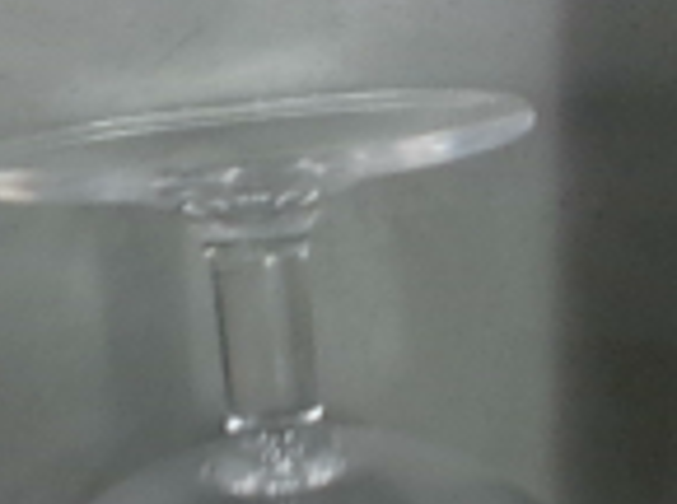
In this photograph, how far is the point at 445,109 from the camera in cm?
20.9

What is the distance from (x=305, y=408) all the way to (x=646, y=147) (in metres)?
0.065

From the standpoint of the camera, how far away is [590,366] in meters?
0.225

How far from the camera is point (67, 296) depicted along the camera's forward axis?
7.98 inches

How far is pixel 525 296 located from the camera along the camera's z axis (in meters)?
0.219

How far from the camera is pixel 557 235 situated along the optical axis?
0.218 m

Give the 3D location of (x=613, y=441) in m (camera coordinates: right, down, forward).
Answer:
(0.044, 0.030, 0.229)

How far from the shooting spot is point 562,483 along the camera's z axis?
229 mm

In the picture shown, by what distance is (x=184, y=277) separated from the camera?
206mm

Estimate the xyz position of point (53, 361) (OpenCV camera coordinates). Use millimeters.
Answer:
(-41, 16, 204)

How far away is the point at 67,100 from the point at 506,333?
0.075m

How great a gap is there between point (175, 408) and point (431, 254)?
0.147 feet

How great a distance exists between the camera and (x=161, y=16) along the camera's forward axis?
0.197 meters

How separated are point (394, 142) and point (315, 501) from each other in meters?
0.055

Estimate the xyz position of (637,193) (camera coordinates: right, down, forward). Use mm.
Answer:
(45, -9, 219)

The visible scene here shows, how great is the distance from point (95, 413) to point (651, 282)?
88mm

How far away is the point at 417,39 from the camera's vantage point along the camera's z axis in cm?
20.6
